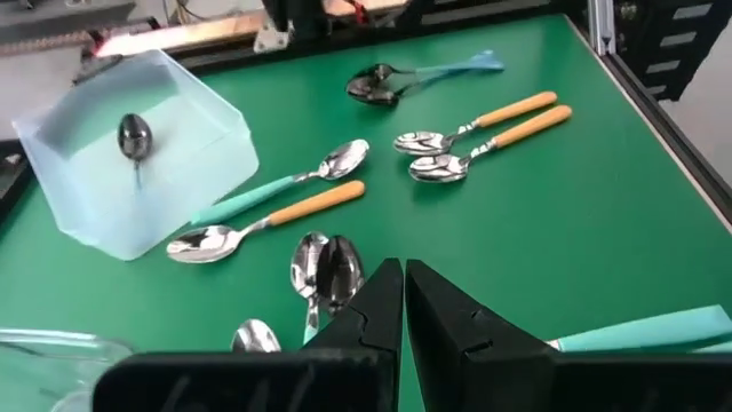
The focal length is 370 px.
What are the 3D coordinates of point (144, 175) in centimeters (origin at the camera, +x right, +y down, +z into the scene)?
(-26.6, -4.0, 43.5)

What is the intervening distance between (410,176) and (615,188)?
7.26 inches

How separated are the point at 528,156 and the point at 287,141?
26.4 cm

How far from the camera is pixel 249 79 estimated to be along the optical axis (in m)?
0.528

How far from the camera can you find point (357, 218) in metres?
0.352

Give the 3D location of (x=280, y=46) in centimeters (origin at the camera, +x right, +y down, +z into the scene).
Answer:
(-12.8, -23.5, 53.2)

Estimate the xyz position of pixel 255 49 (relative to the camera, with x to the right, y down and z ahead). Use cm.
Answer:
(-16.5, -23.1, 53.4)

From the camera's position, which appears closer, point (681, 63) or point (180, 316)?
point (180, 316)

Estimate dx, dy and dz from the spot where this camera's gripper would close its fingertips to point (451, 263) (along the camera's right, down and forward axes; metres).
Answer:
(0.058, 0.026, 0.199)

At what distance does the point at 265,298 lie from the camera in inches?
12.46

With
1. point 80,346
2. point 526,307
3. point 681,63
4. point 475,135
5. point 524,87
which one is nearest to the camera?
point 80,346

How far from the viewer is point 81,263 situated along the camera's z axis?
37.1cm

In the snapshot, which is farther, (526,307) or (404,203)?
(404,203)

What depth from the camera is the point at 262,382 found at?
3.5 centimetres

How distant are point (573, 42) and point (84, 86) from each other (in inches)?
24.92

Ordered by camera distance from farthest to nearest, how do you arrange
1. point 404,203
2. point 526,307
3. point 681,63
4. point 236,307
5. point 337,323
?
1. point 681,63
2. point 404,203
3. point 236,307
4. point 526,307
5. point 337,323

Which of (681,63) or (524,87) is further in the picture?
(681,63)

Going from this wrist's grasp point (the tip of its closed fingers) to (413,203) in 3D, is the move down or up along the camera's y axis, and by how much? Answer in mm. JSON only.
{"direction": "up", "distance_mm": 25}

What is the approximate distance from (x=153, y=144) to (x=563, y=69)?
51.3 centimetres

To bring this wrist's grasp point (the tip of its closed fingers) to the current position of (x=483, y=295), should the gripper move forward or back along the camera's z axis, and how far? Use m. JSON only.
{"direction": "forward", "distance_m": 0.178}

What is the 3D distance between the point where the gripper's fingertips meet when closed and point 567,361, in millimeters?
75

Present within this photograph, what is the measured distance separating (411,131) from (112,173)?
0.363 metres

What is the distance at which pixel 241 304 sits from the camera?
12.46 inches

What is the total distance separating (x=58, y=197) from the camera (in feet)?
1.178

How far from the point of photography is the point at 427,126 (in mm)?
414

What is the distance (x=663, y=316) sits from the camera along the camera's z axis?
0.821 feet

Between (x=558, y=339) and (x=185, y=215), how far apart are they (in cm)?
35.0
